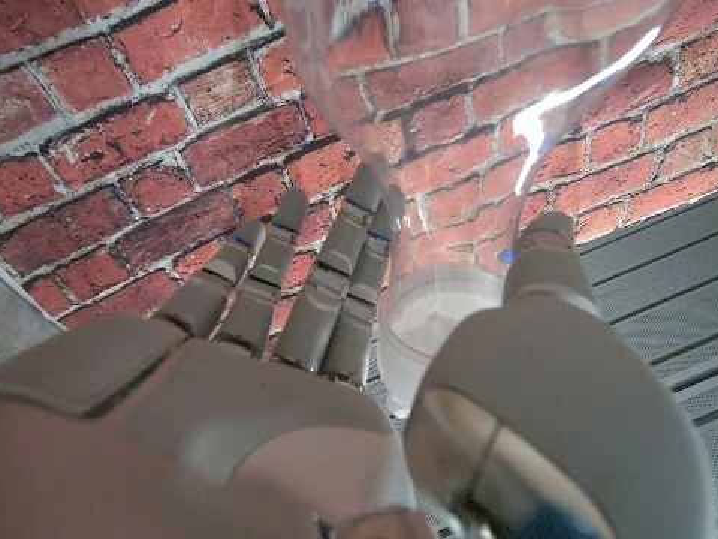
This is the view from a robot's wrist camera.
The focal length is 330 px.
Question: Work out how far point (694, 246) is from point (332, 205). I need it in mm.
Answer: 1861

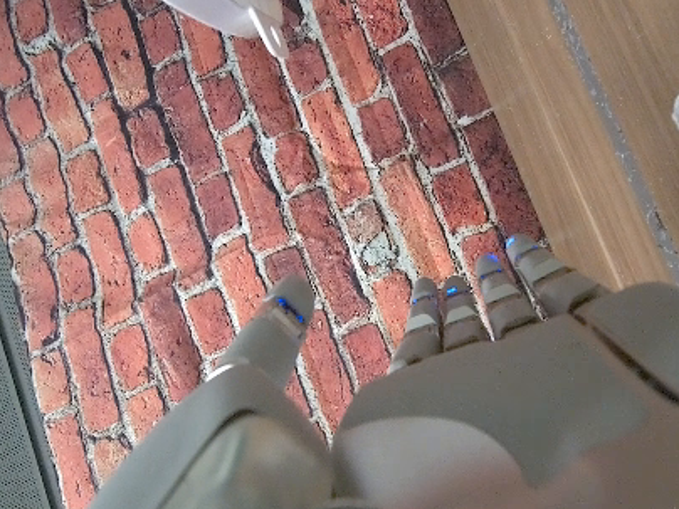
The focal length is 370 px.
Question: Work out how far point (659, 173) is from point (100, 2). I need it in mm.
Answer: 863

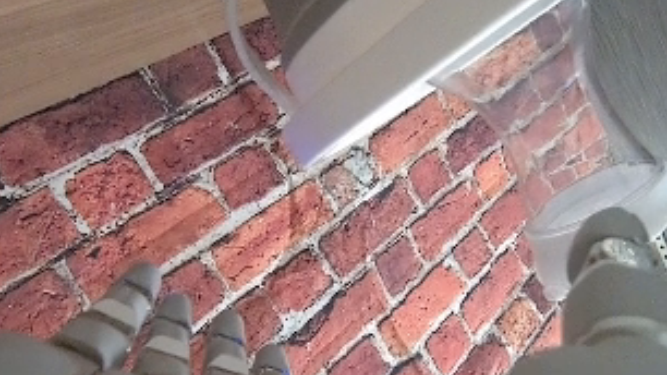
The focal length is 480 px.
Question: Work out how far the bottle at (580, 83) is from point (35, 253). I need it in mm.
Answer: 489

